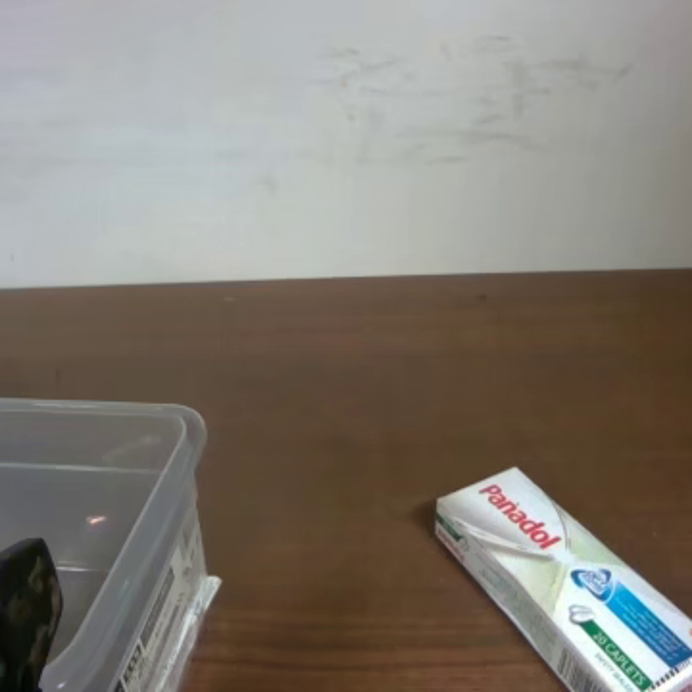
1. In tool terms, how much left/right and up/down until the tool tip points at the white cardboard Panadol box at 614,637?
Right: 9.7 centimeters and down: 12.9 centimeters
2. What's the z-distance of the white cardboard Panadol box at 614,637 from the camera?
23.7 centimeters
